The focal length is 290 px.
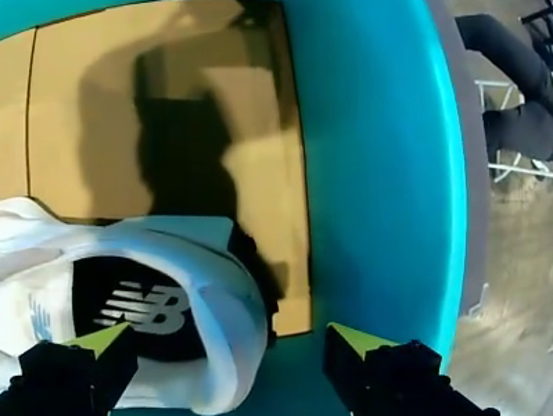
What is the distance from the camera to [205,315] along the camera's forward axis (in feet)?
0.298

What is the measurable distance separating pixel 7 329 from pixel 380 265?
0.174m

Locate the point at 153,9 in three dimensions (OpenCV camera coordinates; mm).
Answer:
(-91, -160, 179)

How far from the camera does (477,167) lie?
272 millimetres

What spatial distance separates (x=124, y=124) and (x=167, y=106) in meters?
0.033

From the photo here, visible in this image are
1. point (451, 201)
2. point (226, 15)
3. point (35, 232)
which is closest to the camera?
point (451, 201)

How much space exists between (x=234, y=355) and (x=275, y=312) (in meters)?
0.131

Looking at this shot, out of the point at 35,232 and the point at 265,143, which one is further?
the point at 265,143

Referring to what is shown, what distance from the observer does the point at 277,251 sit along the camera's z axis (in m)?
0.210

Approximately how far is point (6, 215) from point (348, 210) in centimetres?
20.9

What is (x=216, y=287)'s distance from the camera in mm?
105

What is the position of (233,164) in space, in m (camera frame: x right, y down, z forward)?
(-0.029, -0.030, 0.200)

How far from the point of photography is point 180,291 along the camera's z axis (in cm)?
14.9

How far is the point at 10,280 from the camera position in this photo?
0.247 ft

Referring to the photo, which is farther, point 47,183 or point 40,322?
point 47,183

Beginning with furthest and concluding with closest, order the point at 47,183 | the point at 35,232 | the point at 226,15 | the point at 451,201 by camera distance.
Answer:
1. the point at 226,15
2. the point at 47,183
3. the point at 35,232
4. the point at 451,201

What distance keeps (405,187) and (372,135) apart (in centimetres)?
3.2

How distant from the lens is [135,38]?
0.177 m

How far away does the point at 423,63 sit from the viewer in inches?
3.34

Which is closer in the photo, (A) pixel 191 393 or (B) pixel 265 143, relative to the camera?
(A) pixel 191 393

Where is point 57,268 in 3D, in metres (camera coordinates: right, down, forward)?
(-0.086, 0.024, 0.091)

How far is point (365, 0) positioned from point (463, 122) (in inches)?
8.99

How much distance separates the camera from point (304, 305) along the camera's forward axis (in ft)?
0.713
